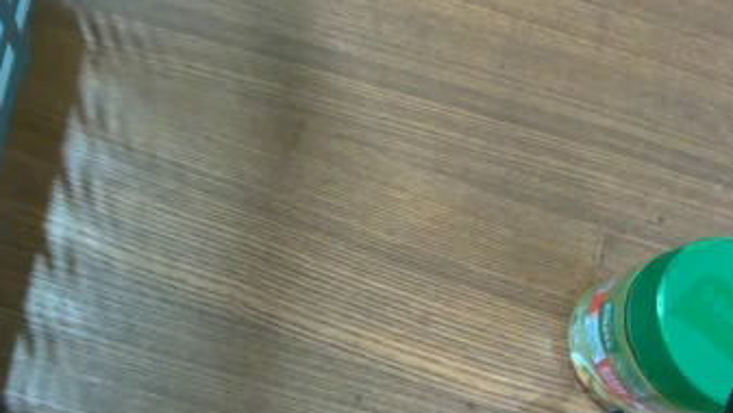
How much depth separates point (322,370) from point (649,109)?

7.0 cm

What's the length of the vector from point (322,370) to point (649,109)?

23.1 cm

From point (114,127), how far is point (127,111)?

1.0 cm

